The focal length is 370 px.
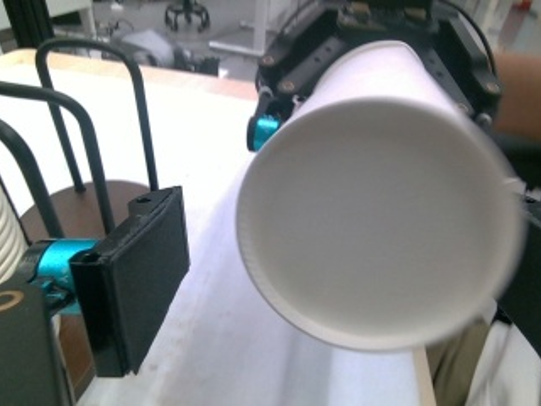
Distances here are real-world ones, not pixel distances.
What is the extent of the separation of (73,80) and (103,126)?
15.9 cm

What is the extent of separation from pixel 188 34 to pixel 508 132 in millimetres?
2877

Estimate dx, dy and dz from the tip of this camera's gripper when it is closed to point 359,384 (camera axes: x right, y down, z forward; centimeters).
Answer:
(3.3, 9.9, 9.7)

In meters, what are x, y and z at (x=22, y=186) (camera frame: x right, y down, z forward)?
(-0.211, -0.014, 0.325)

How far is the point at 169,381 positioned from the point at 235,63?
7.988 feet

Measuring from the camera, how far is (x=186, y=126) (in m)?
0.44

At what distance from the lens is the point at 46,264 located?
0.08m

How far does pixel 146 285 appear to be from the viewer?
80mm

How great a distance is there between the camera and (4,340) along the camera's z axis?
53 millimetres

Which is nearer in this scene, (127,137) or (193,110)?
(127,137)

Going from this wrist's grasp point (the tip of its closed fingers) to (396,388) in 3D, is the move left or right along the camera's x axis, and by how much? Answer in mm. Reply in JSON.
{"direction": "right", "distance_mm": 55}

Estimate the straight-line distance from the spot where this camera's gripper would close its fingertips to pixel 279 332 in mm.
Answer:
142

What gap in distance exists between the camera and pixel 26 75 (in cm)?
53.0

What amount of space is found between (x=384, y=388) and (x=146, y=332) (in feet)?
0.58

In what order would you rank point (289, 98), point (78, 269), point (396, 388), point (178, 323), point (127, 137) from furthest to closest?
point (127, 137)
point (178, 323)
point (396, 388)
point (289, 98)
point (78, 269)

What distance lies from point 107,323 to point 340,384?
6.89 inches

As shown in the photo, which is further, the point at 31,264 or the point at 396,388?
the point at 396,388

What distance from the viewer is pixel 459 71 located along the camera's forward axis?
17.1cm

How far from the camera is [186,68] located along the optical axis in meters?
1.88

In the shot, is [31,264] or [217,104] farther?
[217,104]

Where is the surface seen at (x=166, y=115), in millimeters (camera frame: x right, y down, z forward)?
(-125, -106, 452)

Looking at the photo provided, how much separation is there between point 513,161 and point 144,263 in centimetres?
35.7

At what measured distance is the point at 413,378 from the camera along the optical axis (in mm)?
213

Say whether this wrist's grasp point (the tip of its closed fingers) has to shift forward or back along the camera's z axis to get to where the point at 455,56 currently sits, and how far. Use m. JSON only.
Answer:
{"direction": "forward", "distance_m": 0.063}

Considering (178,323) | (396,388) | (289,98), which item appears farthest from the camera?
(178,323)

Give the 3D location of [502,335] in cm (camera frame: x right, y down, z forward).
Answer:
(21.2, 12.1, 31.9)

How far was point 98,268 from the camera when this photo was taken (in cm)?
6.7
